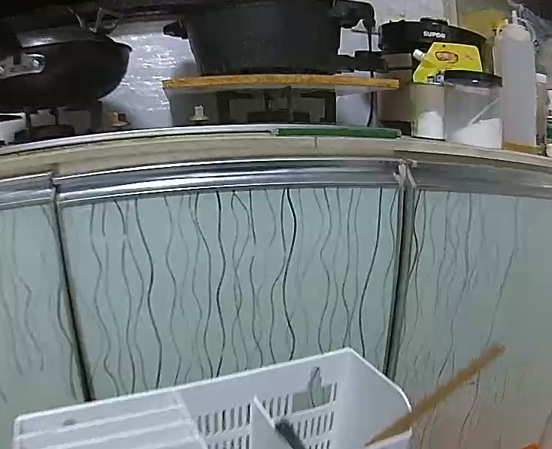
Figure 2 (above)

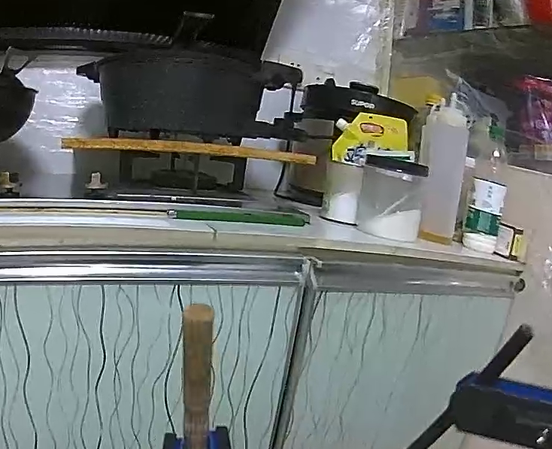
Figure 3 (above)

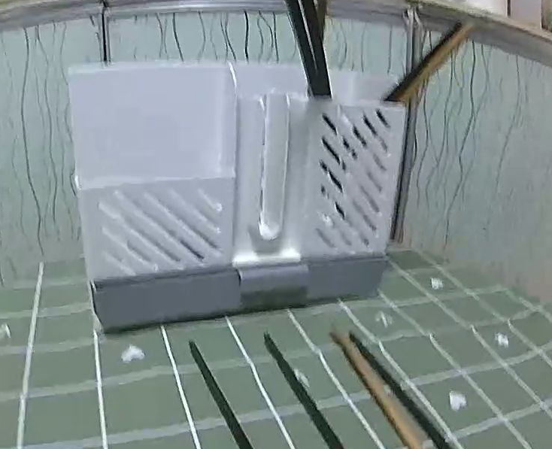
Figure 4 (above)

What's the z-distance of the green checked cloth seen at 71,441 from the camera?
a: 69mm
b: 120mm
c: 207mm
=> c
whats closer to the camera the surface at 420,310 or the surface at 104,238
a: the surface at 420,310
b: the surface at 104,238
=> b
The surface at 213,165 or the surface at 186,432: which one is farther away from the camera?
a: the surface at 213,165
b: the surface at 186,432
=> a
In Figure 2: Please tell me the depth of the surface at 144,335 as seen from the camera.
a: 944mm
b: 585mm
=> b
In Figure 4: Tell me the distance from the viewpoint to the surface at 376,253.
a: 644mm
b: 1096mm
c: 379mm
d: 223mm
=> c
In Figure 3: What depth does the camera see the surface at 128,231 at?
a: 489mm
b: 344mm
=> a
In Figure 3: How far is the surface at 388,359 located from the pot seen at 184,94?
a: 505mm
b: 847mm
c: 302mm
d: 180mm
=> a
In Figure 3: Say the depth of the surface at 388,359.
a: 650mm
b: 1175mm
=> a
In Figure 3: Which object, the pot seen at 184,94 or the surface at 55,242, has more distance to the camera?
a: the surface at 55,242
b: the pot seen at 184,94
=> b
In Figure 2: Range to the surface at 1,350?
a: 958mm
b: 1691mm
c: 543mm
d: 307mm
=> c
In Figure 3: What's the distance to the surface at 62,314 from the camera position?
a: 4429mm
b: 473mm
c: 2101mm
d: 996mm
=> b
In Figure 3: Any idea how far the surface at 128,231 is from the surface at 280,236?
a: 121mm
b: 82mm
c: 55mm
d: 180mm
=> d
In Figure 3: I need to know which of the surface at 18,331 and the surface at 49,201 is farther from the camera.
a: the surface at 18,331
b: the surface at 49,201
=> b
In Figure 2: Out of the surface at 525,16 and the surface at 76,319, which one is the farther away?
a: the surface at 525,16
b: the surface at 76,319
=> a
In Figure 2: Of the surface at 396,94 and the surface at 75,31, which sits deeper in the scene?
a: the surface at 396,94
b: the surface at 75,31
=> a
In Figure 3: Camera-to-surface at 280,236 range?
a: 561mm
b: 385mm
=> a
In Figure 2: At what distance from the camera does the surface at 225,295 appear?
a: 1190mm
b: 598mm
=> b
